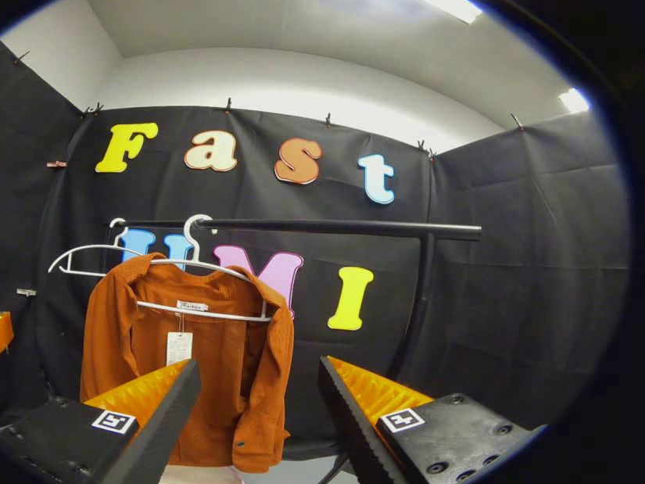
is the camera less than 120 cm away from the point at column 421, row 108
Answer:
no
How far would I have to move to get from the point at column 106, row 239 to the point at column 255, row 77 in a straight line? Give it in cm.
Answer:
144.6
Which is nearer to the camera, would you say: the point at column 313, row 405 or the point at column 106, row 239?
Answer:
point at column 106, row 239
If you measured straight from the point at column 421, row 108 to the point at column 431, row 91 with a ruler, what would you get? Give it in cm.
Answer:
53.4
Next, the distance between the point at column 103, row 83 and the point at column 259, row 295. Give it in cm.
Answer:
177.1
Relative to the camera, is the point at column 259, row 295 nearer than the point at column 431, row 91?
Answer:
yes
